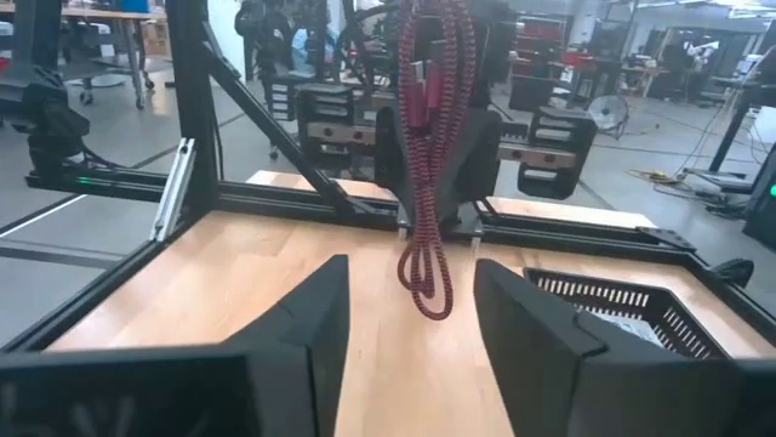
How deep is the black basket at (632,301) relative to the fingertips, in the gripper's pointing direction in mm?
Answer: 257 mm
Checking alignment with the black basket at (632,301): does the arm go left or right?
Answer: right
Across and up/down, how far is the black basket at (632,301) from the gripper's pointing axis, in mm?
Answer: 247 mm to the right, 171 mm down
